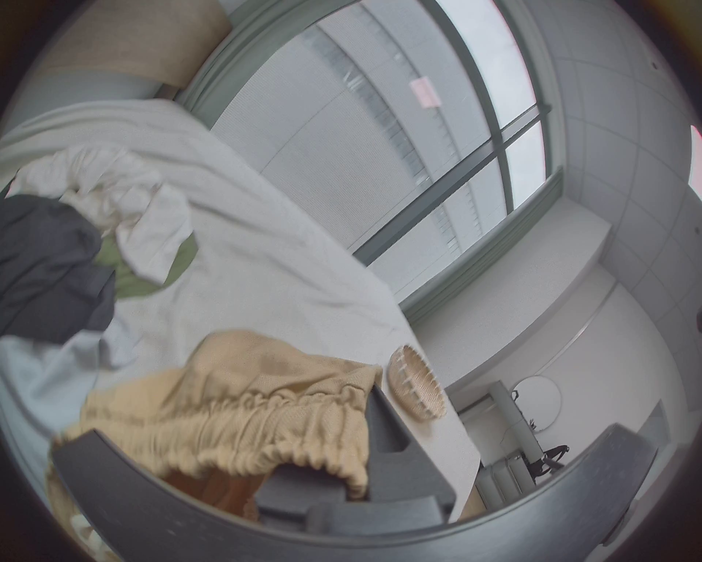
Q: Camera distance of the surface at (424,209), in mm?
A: The camera is 1322 mm from the surface at (424,209).
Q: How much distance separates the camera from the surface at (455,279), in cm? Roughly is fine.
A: About 178 cm from the camera.
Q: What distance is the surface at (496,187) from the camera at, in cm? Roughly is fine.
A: Looks like 142 cm.
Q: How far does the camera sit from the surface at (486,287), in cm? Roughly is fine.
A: Depth: 178 cm.
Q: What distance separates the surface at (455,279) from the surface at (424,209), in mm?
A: Best guess: 864 mm.
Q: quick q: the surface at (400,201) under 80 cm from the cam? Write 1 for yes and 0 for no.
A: 0
